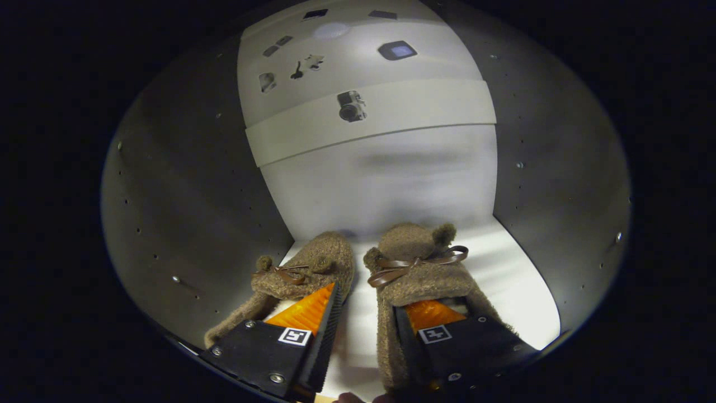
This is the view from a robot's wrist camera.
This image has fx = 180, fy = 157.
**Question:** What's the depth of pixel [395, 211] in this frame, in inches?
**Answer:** 10.0 in

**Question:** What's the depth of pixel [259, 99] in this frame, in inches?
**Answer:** 7.2 in

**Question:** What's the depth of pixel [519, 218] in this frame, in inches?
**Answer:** 6.2 in

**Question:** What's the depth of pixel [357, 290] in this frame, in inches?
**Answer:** 7.1 in

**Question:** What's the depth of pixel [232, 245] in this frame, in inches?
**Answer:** 6.9 in

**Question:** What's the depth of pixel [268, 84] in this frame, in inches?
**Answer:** 6.8 in

